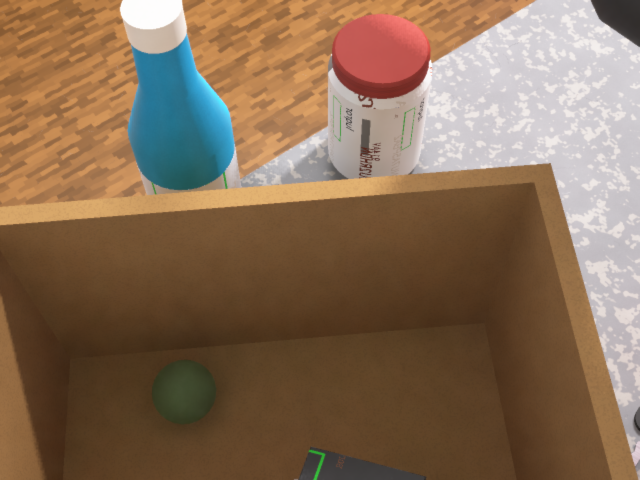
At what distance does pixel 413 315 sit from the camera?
56.8 cm

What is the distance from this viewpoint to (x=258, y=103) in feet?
5.89

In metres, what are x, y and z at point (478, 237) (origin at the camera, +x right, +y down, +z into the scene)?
(0.089, -0.001, 0.488)

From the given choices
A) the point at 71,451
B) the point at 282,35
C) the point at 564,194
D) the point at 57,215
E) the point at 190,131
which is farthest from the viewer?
the point at 282,35

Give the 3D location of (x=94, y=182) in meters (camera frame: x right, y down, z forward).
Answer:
(-0.440, -0.112, 1.699)

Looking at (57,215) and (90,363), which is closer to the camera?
(57,215)

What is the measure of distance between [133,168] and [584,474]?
1.42 m

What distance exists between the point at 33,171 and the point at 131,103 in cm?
24.4

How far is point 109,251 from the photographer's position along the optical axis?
46.6cm

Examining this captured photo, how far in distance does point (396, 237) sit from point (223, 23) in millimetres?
1530

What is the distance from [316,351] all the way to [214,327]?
0.233 ft

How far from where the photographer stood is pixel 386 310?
55.8 centimetres

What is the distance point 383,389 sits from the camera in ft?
1.85

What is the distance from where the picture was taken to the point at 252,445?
54.7 centimetres

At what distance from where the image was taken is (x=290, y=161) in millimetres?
662

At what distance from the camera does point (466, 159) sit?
0.66 metres

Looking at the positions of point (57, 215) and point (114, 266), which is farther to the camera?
point (114, 266)
